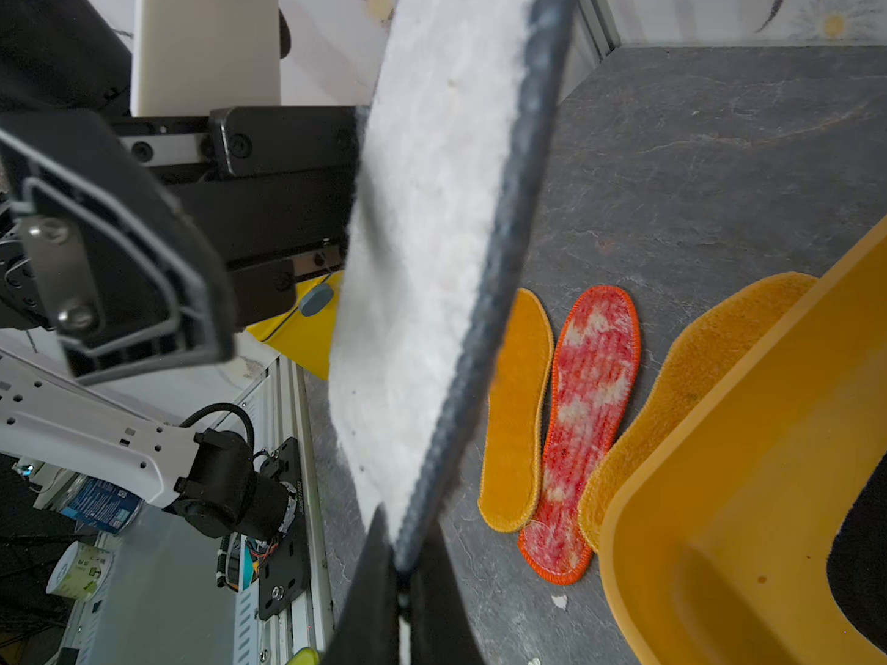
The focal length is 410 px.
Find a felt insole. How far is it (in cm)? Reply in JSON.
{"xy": [595, 358], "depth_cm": 37.1}
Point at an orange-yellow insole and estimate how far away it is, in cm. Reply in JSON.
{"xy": [510, 480], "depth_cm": 36.3}
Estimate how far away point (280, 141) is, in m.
0.133
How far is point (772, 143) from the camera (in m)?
0.385
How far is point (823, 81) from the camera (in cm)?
38.5
